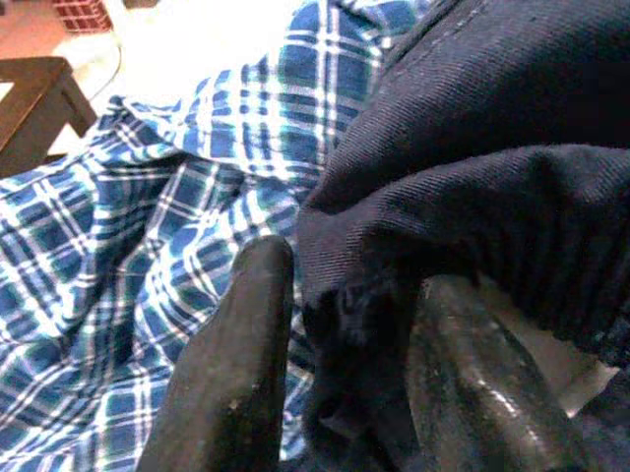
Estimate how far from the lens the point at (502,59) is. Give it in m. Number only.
0.067
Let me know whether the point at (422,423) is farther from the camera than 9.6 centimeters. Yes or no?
No.
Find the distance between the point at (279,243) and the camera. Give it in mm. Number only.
88
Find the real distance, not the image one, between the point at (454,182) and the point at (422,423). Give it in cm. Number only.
4.4
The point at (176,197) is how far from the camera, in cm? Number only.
12.7
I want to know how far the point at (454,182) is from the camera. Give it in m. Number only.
0.070
